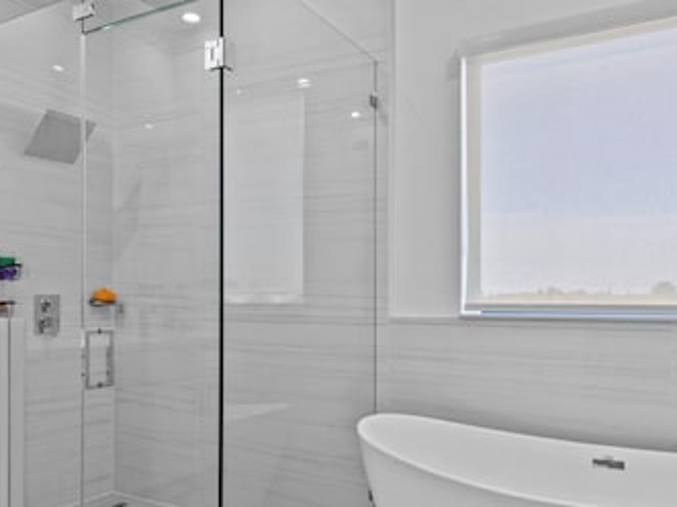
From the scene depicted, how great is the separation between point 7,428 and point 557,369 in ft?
6.67

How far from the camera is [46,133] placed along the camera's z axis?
2558 mm

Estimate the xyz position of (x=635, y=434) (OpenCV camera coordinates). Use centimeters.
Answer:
(101, 62, 232)

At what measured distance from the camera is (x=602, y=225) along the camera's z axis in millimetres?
2444

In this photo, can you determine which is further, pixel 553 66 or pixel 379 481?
pixel 553 66

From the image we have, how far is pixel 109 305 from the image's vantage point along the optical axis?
7.55 feet

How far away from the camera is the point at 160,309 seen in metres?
2.22

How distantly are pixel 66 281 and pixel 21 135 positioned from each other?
0.65 meters

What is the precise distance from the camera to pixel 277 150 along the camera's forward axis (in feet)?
7.80

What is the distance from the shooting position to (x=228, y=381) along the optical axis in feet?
6.97

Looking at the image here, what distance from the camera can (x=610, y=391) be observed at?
2359 millimetres

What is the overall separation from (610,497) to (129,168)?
1.89m

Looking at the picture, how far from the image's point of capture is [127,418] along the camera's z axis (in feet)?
7.48

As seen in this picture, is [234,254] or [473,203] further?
[473,203]

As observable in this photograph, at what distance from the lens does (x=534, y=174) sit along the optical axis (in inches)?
102

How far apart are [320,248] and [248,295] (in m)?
0.46

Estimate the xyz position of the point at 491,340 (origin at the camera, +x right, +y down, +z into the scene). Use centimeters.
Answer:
(59, 33, 260)

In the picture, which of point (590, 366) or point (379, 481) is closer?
point (379, 481)

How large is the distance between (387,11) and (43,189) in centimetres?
158

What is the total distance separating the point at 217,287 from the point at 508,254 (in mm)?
1156

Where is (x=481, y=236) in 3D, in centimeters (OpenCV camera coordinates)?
(57, -7, 268)
